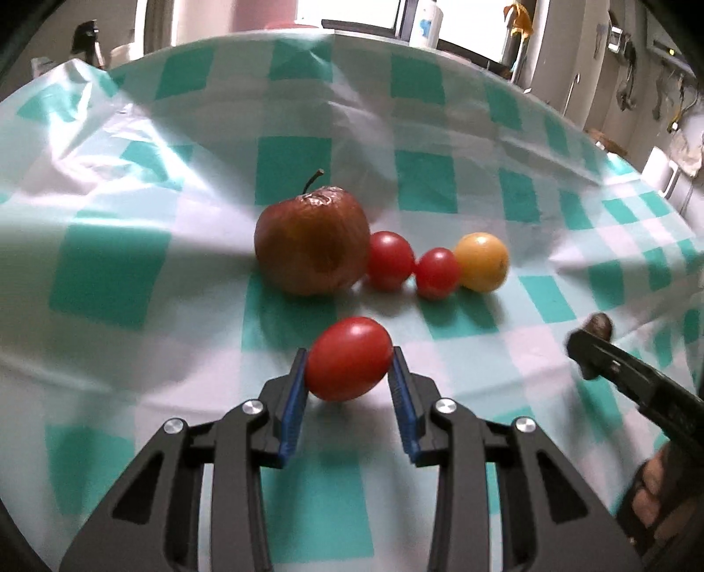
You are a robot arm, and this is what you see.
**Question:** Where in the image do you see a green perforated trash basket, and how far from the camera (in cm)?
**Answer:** I don't see any green perforated trash basket in this image.

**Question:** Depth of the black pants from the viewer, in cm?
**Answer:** I can't see the black pants here.

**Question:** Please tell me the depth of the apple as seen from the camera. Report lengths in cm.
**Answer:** 13.5 centimetres or so.

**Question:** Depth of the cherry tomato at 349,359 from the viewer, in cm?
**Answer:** 9.8 centimetres or so.

